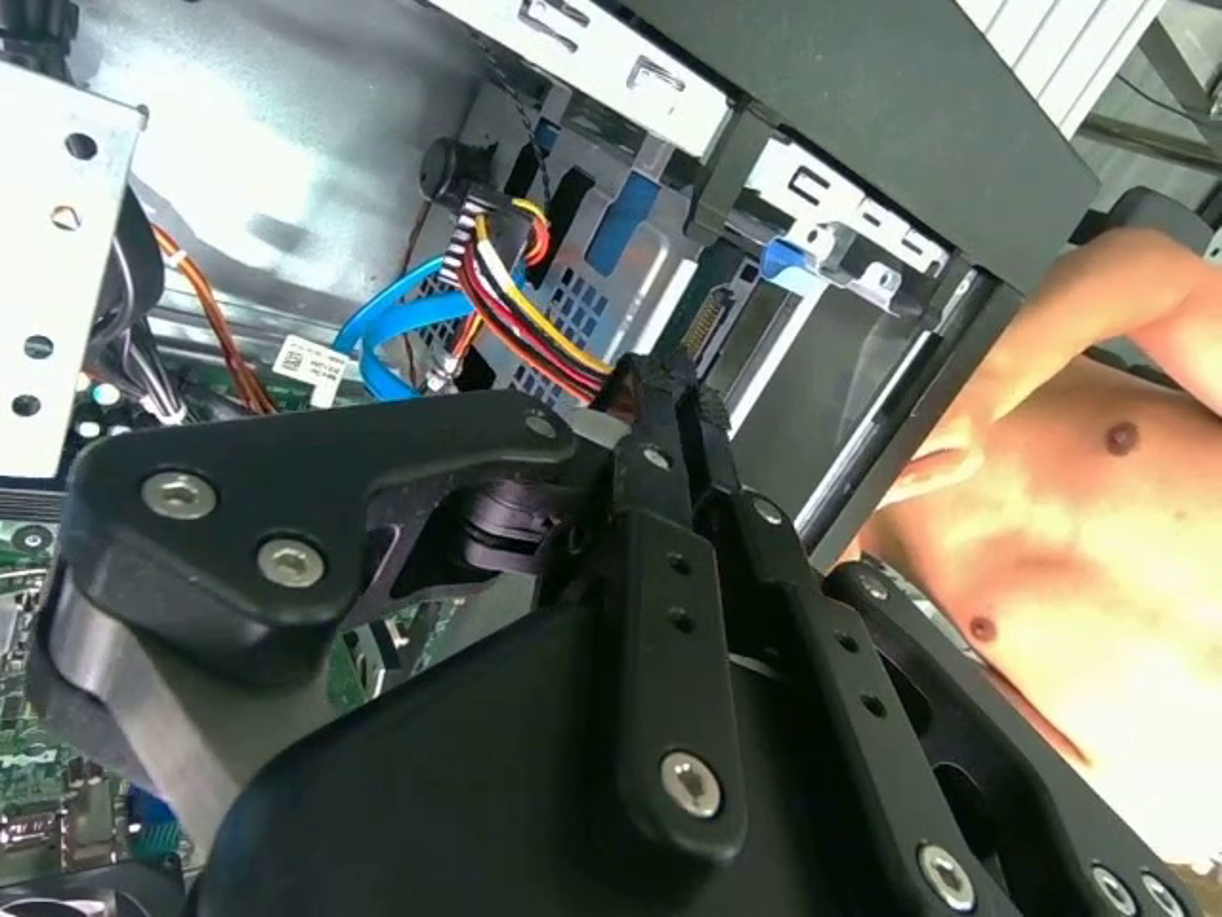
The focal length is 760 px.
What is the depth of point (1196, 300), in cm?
60.2
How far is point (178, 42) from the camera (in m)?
0.225
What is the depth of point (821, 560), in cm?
24.9
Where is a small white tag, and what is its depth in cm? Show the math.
Position in the image: (302, 362)
Edges: (276, 357), (339, 385)
Size in the image = √((339 − 276)² + (385 − 357)²) = 69 px
Real size ≈ 2.2 cm
Distance = focal length × real size / size in the image = 760 × 2.2 / 69 = 24.2 cm
